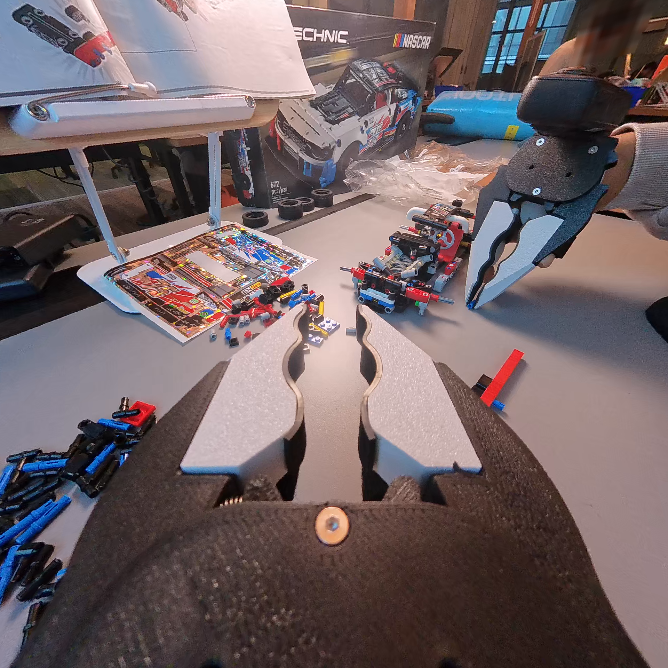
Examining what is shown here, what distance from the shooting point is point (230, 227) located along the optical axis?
0.424 metres

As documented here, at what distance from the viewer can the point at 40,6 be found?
0.189 meters

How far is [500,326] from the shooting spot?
0.280 metres

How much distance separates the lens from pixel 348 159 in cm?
57.0

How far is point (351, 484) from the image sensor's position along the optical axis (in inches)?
6.67

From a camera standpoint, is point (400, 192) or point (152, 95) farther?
point (400, 192)

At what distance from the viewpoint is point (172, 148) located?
5.381 feet

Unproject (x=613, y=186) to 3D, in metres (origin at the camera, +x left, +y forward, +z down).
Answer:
(-0.255, 0.256, -0.135)

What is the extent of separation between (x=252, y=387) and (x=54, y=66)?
0.949 ft

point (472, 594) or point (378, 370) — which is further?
point (378, 370)

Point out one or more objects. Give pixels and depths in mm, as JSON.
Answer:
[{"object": "half-built red-and-black car chassis", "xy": [408, 263], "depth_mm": 307}, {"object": "grey table", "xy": [591, 445], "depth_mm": 188}]

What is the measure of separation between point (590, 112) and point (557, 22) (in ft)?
24.329

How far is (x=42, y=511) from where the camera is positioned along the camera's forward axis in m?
0.153

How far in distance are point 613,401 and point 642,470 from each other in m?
0.055

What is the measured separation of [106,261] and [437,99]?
1.085m

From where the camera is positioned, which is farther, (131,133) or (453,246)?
(453,246)

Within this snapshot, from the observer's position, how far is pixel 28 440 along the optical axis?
0.620 feet

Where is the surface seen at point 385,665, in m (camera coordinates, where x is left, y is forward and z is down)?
(-0.007, 0.037, 0.043)
